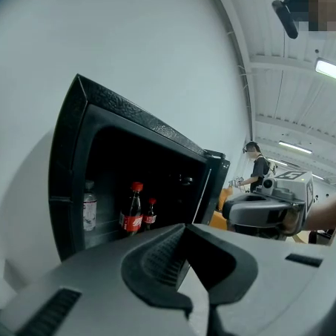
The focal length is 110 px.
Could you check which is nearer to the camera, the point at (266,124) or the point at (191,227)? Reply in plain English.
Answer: Out of the point at (266,124) and the point at (191,227), closest to the camera is the point at (191,227).
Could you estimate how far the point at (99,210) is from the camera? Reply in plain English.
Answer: Measured from the camera, the point at (99,210) is 16.9 in away.
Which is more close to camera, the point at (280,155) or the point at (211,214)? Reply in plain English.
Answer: Between the point at (280,155) and the point at (211,214), the one closer to the camera is the point at (211,214).
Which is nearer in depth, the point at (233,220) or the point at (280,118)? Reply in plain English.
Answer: In the depth comparison of the point at (233,220) and the point at (280,118), the closer one is the point at (233,220).
